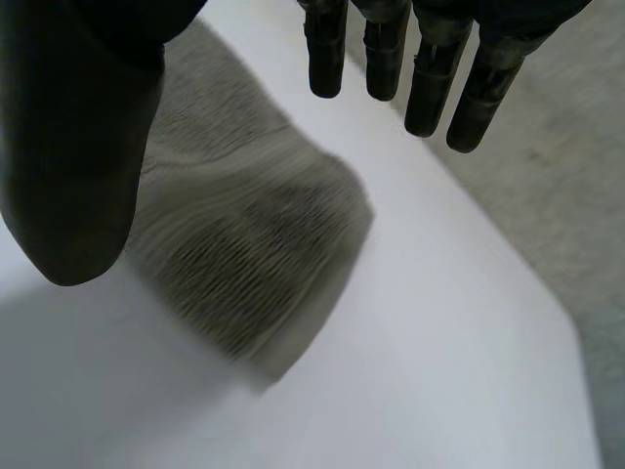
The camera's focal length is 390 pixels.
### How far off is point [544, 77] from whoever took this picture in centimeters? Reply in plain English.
That's 51.1 centimeters.

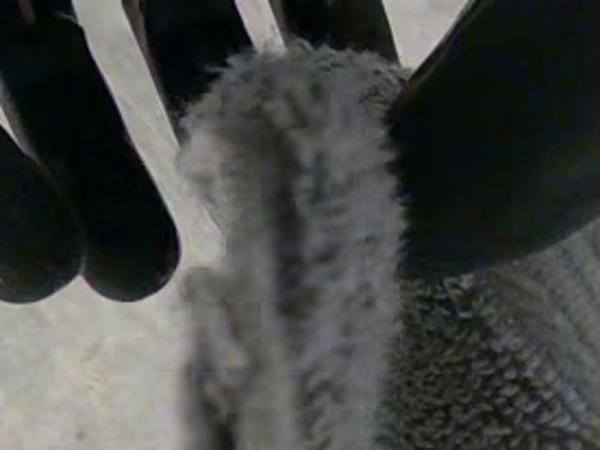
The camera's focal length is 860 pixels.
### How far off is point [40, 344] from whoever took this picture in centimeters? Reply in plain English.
That's 65.9 centimeters.

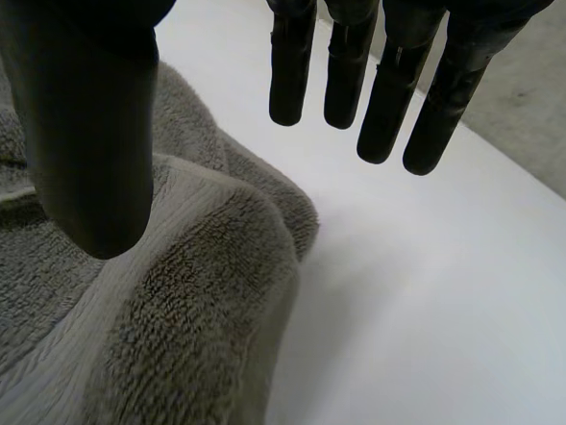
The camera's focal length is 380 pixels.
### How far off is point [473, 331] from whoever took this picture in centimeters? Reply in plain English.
That's 35.3 centimeters.

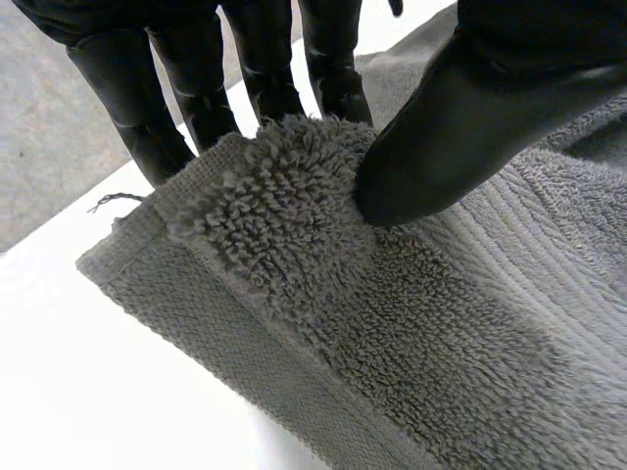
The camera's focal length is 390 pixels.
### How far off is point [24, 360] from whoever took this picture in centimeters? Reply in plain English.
That's 38.0 centimeters.

